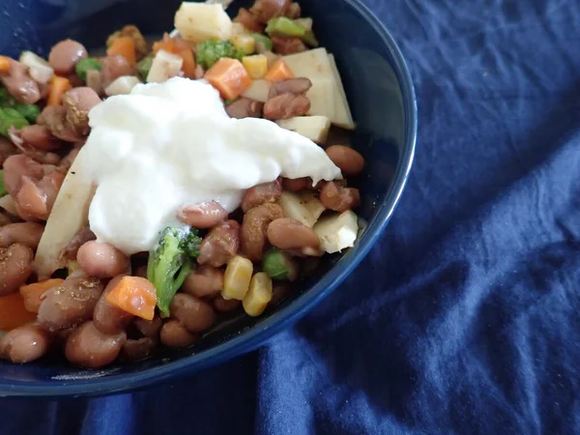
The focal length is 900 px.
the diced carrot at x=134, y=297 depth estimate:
0.189 meters
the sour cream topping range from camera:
0.203 meters
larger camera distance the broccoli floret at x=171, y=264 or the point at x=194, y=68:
the point at x=194, y=68
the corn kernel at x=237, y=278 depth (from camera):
0.194 meters
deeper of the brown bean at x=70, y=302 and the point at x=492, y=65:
the point at x=492, y=65
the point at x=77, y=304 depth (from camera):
0.191 meters
